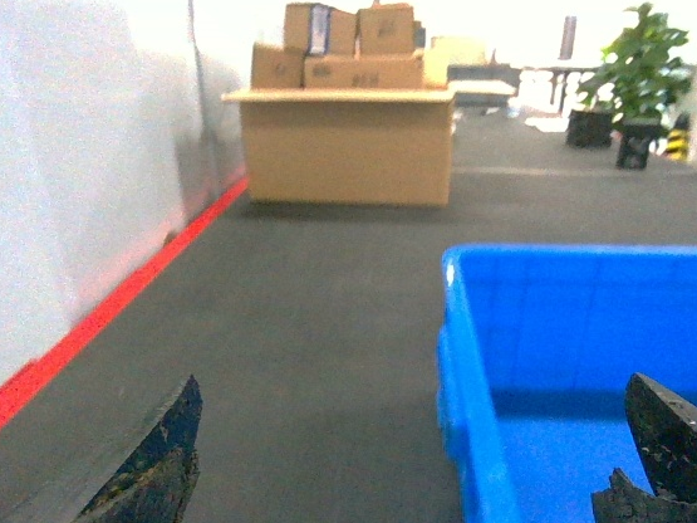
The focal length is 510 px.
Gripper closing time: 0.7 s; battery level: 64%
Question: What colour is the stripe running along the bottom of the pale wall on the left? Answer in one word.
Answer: Red

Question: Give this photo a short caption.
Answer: Blue bin and stacked cardboard boxes indoors

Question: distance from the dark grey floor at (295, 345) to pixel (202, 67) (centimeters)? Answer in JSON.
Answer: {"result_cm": 77.9}

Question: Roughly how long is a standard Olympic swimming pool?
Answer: A standard Olympic swimming pool is 50 metres long.

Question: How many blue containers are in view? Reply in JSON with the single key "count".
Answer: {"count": 1}

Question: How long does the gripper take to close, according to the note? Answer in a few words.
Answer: 0.7 s

